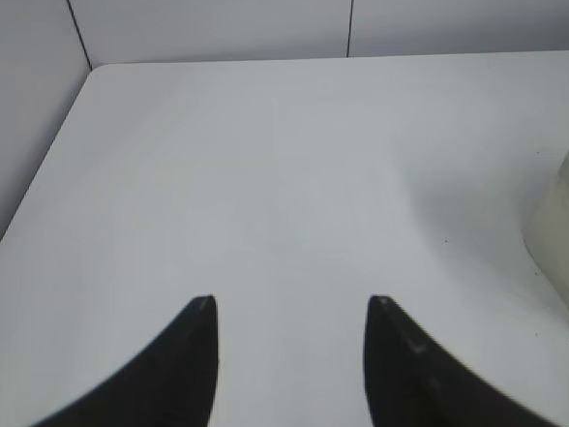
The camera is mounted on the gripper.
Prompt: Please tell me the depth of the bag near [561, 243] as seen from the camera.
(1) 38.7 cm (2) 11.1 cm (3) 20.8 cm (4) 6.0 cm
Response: 1

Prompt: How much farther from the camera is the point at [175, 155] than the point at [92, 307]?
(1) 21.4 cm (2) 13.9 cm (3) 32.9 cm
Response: 2

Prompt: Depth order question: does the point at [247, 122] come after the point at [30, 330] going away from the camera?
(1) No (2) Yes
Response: 2

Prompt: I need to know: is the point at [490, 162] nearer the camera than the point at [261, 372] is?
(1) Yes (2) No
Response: 2

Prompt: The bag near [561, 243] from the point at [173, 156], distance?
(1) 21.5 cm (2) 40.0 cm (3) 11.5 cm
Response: 2

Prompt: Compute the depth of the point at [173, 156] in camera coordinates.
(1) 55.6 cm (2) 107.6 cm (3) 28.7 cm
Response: 1

